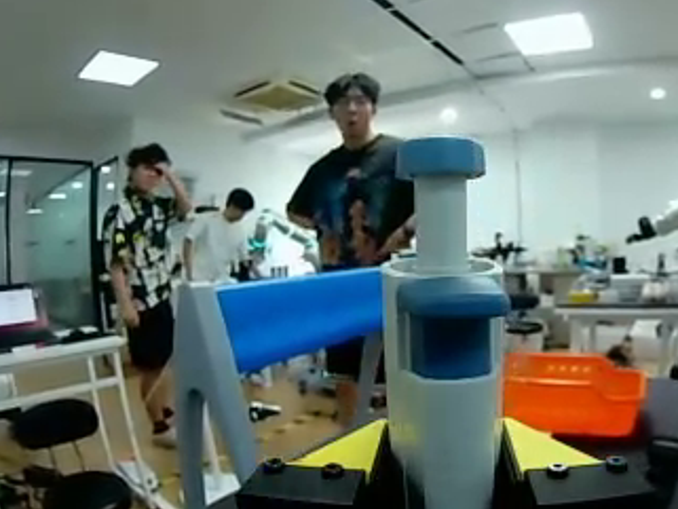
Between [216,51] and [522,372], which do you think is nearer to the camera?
[522,372]

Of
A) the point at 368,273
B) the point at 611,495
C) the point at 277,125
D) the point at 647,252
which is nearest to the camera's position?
the point at 611,495

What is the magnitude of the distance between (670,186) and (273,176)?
500.0 cm

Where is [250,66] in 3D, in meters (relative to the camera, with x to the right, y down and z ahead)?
(-0.828, -1.596, 3.604)

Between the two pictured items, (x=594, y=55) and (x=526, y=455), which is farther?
(x=594, y=55)

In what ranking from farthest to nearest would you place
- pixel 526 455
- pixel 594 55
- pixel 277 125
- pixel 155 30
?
pixel 277 125
pixel 594 55
pixel 155 30
pixel 526 455

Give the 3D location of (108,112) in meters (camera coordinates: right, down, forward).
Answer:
(-2.663, -1.531, 4.399)

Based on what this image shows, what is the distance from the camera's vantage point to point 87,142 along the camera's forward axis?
5.19 m

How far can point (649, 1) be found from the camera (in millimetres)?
2089

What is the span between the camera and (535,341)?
3495mm

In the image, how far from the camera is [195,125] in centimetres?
508.6

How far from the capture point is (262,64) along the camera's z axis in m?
3.59

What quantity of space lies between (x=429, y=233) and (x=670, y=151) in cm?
552.3

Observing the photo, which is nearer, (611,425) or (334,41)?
(611,425)

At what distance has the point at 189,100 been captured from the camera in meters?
4.33

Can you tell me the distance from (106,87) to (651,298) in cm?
454.6

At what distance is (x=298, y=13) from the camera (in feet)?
9.06

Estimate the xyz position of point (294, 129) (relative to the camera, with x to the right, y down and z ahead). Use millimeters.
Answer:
(-575, -1491, 5295)

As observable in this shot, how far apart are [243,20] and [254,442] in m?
3.10

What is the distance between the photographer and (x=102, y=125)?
4.76 m

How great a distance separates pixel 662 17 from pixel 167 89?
427.3 cm

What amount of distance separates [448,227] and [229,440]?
0.27 m

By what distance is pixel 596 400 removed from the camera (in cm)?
52.7
